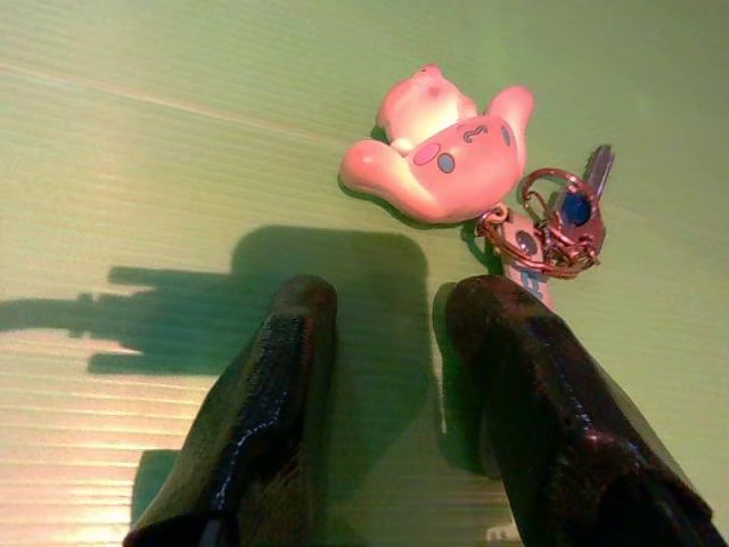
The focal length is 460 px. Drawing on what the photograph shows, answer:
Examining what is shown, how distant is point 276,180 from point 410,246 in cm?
3.9

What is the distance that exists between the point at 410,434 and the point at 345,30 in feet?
0.391

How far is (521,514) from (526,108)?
9.5 cm

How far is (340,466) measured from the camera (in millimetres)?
96

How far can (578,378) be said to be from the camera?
64 millimetres

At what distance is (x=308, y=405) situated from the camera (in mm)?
69

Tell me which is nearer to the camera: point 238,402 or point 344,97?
point 238,402

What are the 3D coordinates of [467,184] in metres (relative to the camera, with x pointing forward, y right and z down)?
(0.109, 0.025, -0.020)

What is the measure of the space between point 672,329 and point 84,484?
155 mm

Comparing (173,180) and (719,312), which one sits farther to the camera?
(719,312)

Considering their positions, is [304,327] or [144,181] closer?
[304,327]

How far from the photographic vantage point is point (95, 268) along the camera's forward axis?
9.8 centimetres

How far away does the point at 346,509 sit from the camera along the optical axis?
9.3cm

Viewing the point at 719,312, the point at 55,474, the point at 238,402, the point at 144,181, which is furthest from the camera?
the point at 719,312

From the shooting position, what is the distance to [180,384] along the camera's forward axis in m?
0.096

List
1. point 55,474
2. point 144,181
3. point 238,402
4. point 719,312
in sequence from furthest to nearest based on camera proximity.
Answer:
point 719,312 > point 144,181 > point 55,474 > point 238,402

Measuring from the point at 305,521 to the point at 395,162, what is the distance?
0.078m

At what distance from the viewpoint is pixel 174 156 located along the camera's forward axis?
0.113 meters

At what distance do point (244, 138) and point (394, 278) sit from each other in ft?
0.176

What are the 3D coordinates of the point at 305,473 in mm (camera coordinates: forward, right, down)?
(68, -9, 30)

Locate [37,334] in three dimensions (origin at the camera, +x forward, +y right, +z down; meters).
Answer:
(0.090, -0.064, 0.013)

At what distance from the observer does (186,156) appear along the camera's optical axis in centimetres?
11.4

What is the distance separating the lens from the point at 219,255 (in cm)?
10.8
